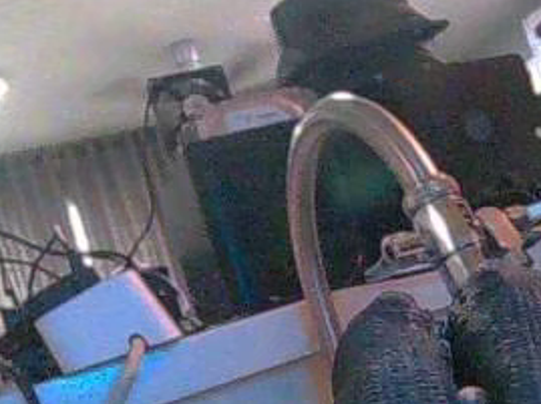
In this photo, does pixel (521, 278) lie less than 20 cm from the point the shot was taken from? yes
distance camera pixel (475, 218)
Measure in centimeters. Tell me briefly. Roughly 31.3 cm from the viewpoint.
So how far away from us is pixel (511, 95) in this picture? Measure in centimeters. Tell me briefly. About 68.0 cm.
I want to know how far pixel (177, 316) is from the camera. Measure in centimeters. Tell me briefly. Depth: 50.4 cm.
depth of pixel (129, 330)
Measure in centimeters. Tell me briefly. 47.0 cm from the camera.
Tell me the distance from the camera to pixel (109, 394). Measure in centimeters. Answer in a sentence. Pixel (109, 394) sits about 47.5 cm away.
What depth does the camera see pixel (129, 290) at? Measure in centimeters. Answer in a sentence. I'd estimate 47.6 cm.
